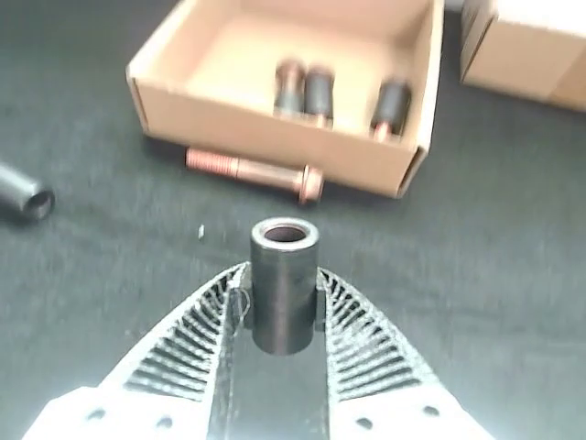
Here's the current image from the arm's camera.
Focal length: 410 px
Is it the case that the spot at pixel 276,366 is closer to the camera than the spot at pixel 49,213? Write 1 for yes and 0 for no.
1
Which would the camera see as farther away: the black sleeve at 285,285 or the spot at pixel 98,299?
the spot at pixel 98,299
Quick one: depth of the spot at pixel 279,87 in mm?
about 261mm
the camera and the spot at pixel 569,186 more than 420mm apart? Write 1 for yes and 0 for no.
0
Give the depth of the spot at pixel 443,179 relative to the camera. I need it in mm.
about 244mm
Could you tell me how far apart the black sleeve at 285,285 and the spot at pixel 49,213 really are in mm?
about 153mm
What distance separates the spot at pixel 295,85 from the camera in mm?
about 258mm
